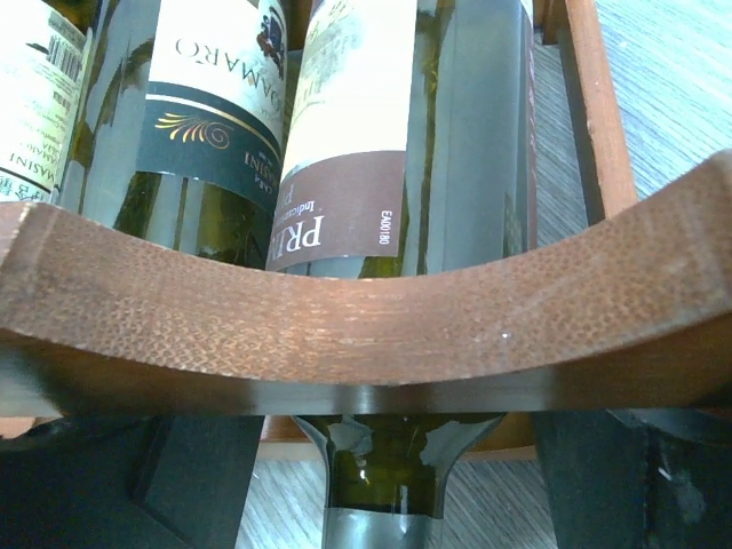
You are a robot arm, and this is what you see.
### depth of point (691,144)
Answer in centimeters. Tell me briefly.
About 21 cm from the camera.

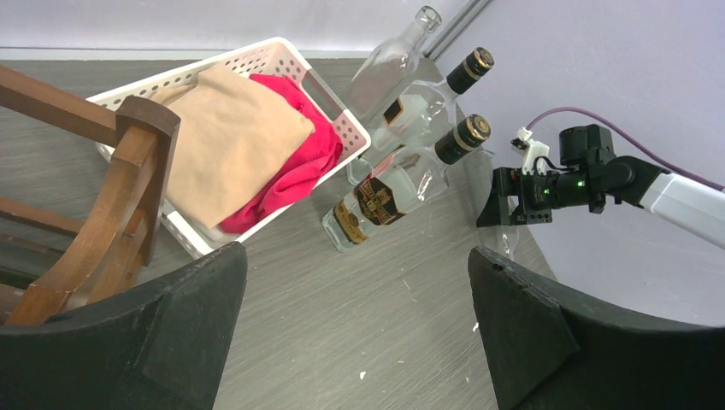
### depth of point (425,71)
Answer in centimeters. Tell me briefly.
About 86 cm from the camera.

